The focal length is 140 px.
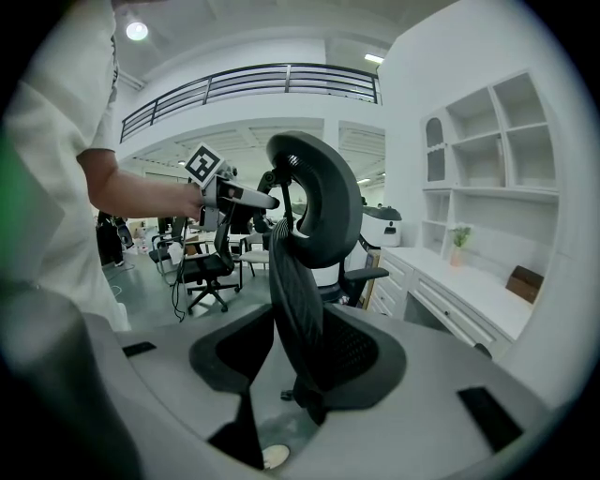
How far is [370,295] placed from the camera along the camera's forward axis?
3.768 feet

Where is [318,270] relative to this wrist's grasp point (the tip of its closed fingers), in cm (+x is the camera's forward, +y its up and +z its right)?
(128.5, -29.2, 17.6)

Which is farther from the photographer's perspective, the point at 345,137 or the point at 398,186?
the point at 345,137

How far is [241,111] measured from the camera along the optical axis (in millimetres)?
1674

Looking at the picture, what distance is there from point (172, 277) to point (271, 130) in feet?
10.571

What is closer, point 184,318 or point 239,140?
point 184,318

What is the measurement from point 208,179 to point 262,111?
2369mm

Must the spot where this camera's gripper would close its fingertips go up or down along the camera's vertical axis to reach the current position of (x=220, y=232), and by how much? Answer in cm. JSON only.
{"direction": "up", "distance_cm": 8.6}

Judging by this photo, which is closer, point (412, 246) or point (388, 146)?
point (412, 246)

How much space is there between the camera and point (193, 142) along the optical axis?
2538mm

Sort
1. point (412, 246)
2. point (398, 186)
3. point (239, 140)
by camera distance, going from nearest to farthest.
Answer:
point (412, 246) → point (398, 186) → point (239, 140)

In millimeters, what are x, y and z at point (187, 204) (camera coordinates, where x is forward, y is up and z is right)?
(232, 63, -228)

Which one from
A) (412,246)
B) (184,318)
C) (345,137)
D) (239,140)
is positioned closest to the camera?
(184,318)

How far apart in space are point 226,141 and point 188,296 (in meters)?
3.296

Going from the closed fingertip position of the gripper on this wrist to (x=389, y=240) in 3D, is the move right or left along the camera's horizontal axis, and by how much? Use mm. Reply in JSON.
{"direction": "right", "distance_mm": 955}

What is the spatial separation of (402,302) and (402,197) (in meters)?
1.321

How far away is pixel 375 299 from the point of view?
1.060m

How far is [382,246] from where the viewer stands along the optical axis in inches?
54.04

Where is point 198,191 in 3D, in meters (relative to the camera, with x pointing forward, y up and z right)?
(0.224, 0.084, -0.193)

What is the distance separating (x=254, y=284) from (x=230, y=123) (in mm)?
2531

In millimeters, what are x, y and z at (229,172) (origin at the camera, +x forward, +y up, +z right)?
(251, 127, -145)

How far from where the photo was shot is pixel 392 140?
1573mm

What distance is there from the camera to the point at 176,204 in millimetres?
225

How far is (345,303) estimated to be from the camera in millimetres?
1413

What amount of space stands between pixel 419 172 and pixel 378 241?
886 millimetres

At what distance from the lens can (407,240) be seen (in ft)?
4.623

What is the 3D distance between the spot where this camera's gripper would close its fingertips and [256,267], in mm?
2350
